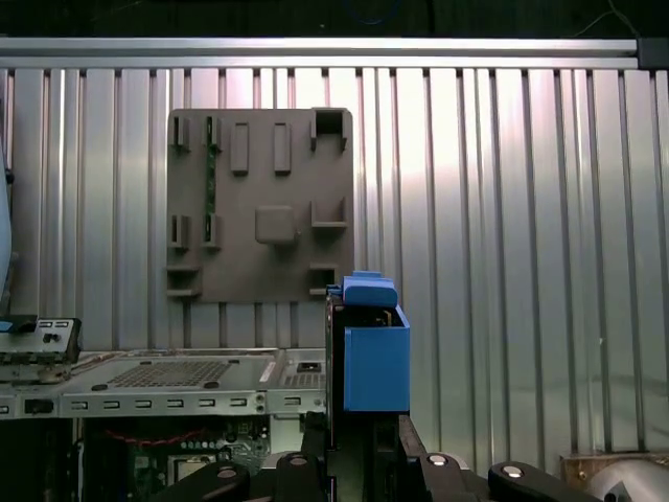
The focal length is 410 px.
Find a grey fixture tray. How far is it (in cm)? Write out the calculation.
Pixel: (261, 178)
Edge pixels: (260, 110), (260, 301)
Apparent size = 301 - 110 = 191 px
Physical size: about 21.4 cm
Depth = focal length * physical size / apparent size = 410 * 21.4 / 191 = 45.9 cm
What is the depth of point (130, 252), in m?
0.458
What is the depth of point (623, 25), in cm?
135.9
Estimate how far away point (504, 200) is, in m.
0.478
